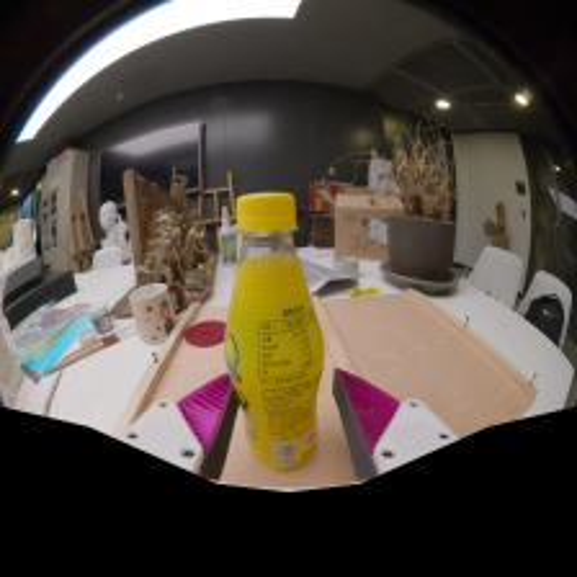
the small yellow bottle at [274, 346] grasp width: 5 centimeters.
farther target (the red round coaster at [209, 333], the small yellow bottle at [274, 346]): The red round coaster.
